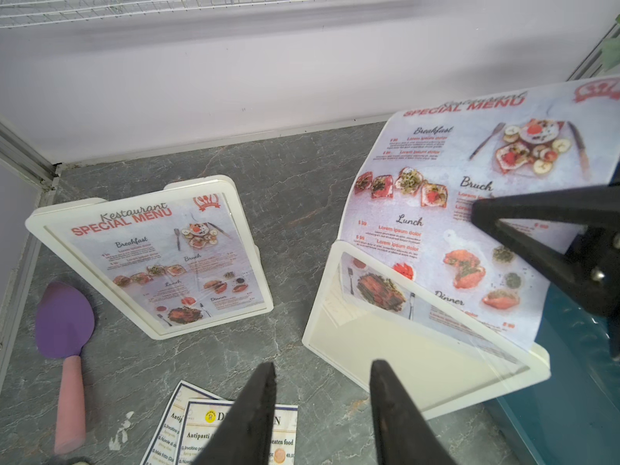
**Question:** How much is the distance from the purple spatula at pixel (63, 318) to pixel (607, 295)? Use inches. Roughly is fine. Format: JSON
**Answer:** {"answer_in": 22}

**Question:** Which is farther away in this picture, the purple spatula at pixel (63, 318) or pixel (607, 295)? Format: JSON
**Answer:** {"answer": "purple spatula at pixel (63, 318)"}

**Question:** From the camera, how far is pixel (607, 368)? Use inches. Roughly is fine. Format: JSON
**Answer:** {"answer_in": 14}

**Question:** Is pixel (252, 289) more than 7 inches from where the picture was taken? Format: JSON
**Answer:** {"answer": true}

**Question:** Taking depth into account, what's the distance between pixel (169, 355) and pixel (252, 289)? Use inches. Roughly is fine. Format: JSON
**Answer:** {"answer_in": 6}

**Question:** Pixel (62, 320) — depth? Use inches. Roughly is fine. Format: JSON
**Answer:** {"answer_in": 15}

